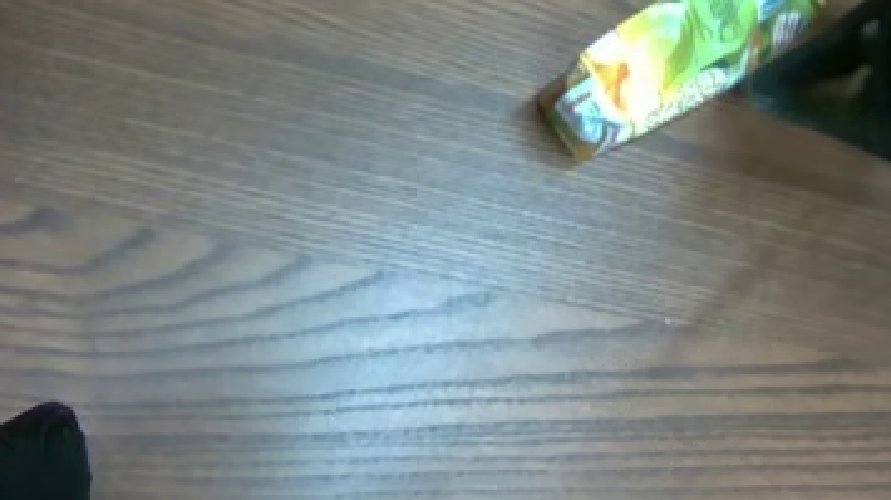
side offset the green packet (m):
right: 0.08
